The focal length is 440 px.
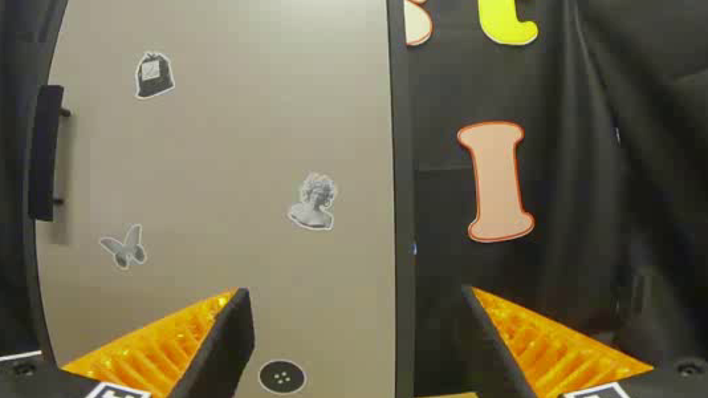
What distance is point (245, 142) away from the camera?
0.356 meters

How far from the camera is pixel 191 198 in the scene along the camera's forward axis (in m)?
0.357

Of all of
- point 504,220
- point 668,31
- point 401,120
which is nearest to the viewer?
point 401,120

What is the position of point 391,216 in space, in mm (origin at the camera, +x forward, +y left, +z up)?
(351, -31, -17)

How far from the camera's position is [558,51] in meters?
0.930

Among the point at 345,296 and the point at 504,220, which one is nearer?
the point at 345,296

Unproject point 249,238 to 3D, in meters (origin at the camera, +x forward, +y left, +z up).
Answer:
(0.356, 0.088, -0.040)

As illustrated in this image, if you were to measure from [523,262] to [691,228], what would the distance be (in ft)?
1.569

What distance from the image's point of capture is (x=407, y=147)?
0.349 metres

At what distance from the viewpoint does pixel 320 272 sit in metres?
0.354

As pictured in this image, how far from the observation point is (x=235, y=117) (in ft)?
1.171

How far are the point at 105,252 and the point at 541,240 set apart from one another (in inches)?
37.70

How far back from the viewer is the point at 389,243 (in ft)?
1.154

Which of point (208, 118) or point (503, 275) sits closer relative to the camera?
point (208, 118)

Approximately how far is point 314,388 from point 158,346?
285mm

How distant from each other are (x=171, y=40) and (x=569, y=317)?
3.379 feet

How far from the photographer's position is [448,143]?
1.021 metres

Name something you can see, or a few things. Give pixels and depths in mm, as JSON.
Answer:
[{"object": "handle", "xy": [48, 153], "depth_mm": 326}, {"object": "cabinet door", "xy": [230, 159], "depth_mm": 357}]
